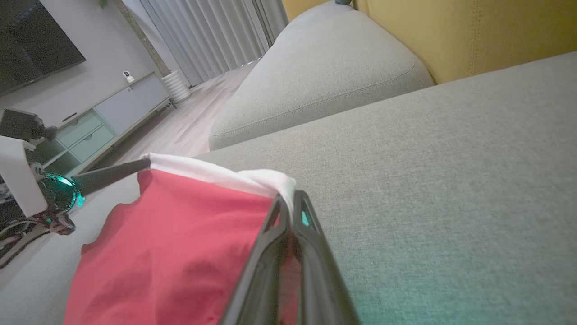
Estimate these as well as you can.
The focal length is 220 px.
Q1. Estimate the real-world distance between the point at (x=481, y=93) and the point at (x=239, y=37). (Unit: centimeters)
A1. 378.2 cm

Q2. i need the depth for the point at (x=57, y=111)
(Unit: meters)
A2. 1.955 m

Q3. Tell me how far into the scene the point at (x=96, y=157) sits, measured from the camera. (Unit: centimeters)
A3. 190.6 cm

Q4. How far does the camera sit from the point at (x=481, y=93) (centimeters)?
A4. 22.0 cm

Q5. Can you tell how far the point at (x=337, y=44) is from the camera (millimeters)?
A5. 657 mm

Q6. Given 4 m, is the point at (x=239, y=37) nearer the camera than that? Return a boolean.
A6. true

